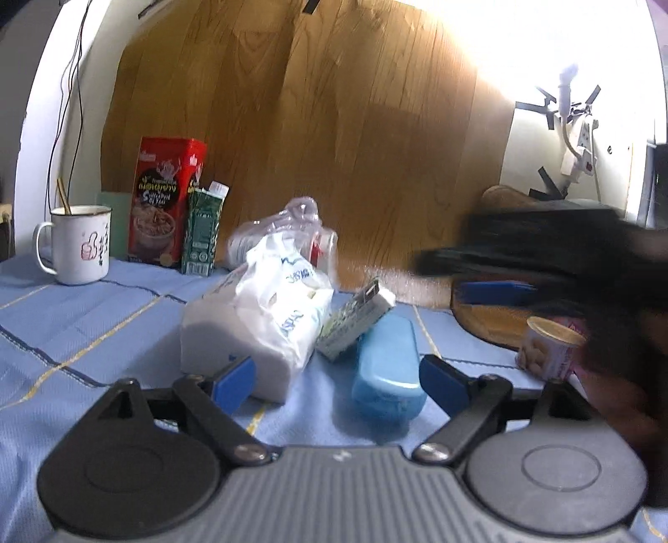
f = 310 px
### In the actual world, the point at (x=386, y=53) is how far from the point at (x=337, y=191) (inches)?
10.2 in

### Can you estimate how far the point at (x=110, y=466) is from the point at (x=502, y=118) (inches)?
24.3 in

### closer to camera: the point at (x=110, y=466) or the point at (x=345, y=387)?
the point at (x=110, y=466)

### what depth is the point at (x=407, y=231) at
In inches, please.
19.9 in

### How much distance separates the camera from the point at (x=502, y=118) (inches)?
17.3 in

